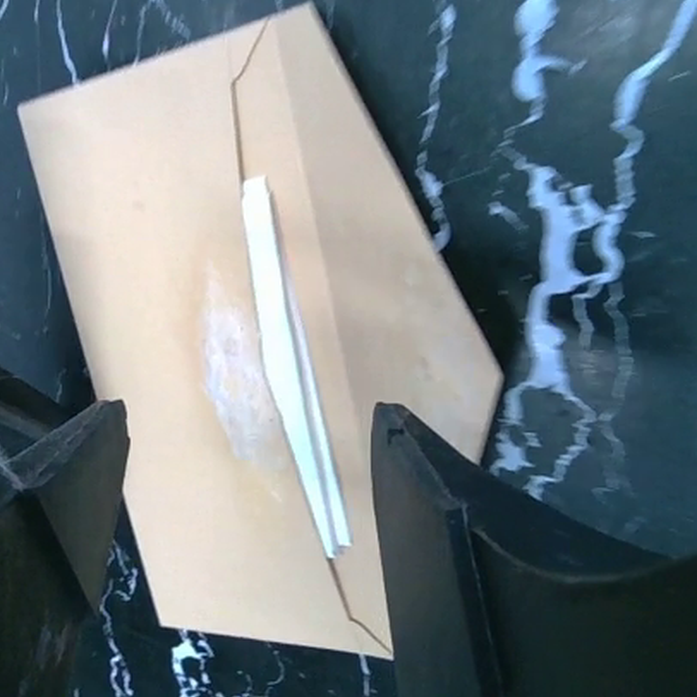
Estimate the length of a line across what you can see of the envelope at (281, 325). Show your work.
True size ≈ 21.9 cm
Opposite edges: (203, 42), (372, 654)
Size in the image = √((372 - 203)² + (654 - 42)²) = 635 px
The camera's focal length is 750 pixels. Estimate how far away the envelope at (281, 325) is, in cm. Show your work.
Distance from the camera = focal length · true size / size in the image = 750 · 21.9 / 635 = 25.9 cm
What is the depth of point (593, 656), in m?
0.052
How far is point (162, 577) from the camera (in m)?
0.312
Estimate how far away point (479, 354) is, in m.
0.207
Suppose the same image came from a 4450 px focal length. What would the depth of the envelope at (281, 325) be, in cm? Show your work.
Distance from the camera = focal length · true size / size in the image = 4450 · 21.9 / 635 = 153.5 cm
